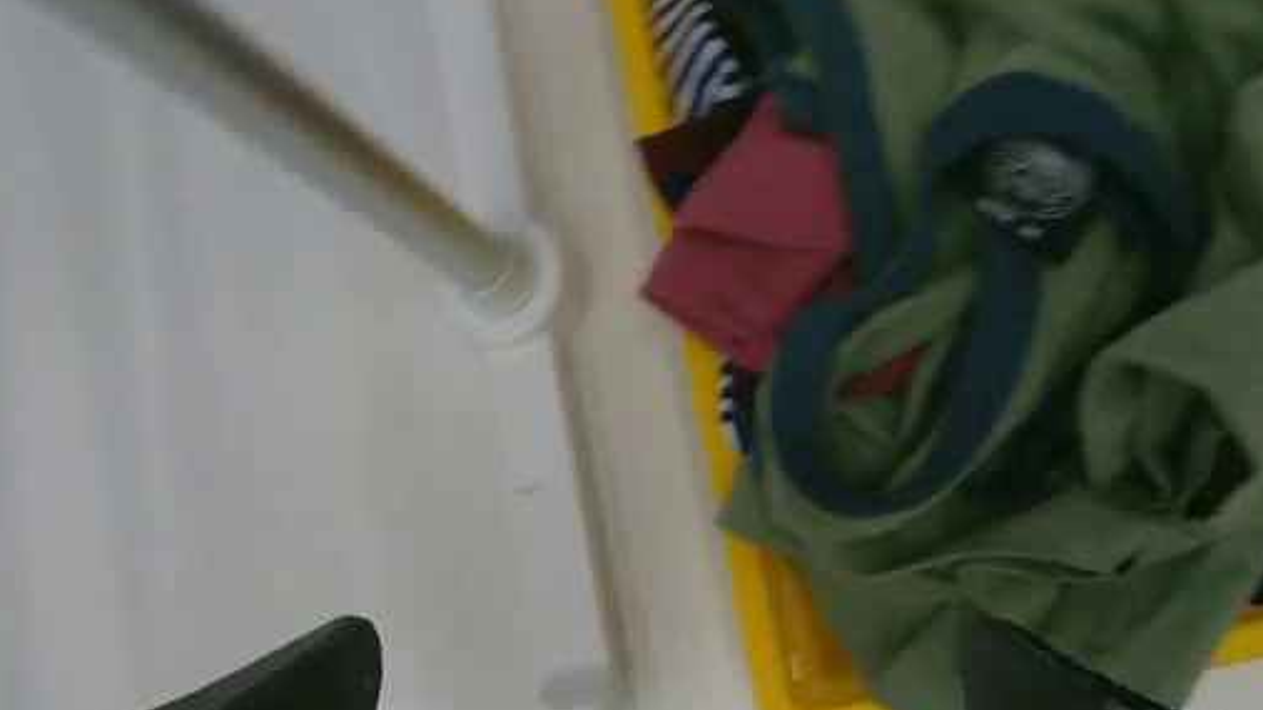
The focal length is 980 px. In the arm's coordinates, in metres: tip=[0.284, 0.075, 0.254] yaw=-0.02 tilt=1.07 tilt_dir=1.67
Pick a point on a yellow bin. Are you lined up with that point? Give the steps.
Yellow bin: pixel (810, 696)
Spot straight below the gripper: (791, 657)
Error right in the picture ≈ 0.006 m
Error up in the picture ≈ -0.013 m
Picture right, in the arm's axes = (cos(yaw), sin(yaw)) = (cos(-0.02), sin(-0.02)) = (1.000, -0.020)
Picture up, in the arm's axes = (-sin(yaw), cos(yaw)) = (0.020, 1.000)
Move = error right × picture right + error up × picture up = 0.006 × (1.000, -0.020) + (-0.013) × (0.020, 1.000) = (0.006, -0.013) m
New position = tip + move = (0.284, 0.075) + (0.006, -0.013) = (0.290, 0.062) m
Length of the move = √(0.006² + (-0.013)²) = 0.014 m
Lined up (within 0.02 m)? 0.014 < 0.02, so yes
